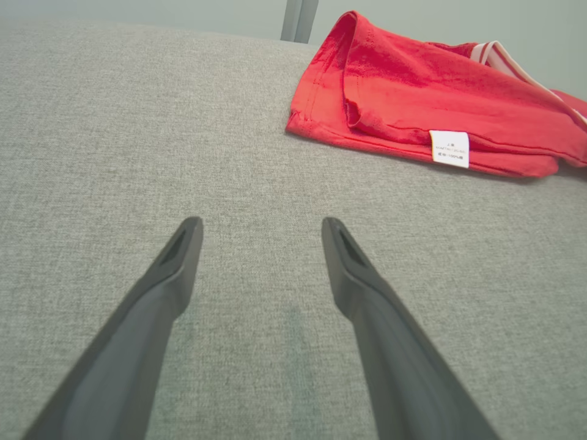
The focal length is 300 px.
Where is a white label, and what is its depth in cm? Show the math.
Pixel: (450, 141)
Edges: (432, 148), (469, 150)
Span in pixels = sqrt((469 - 432)^2 + (150 - 148)^2) = 37 px
True span ≈ 2.7 cm
Distance from the camera = focal length * true span / span in pixels = 300 * 2.7 / 37 = 21.9 cm
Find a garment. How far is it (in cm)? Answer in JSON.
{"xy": [390, 87], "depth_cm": 25.2}
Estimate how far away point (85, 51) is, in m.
0.256
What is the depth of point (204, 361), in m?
0.119
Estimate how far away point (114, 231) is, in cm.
14.4
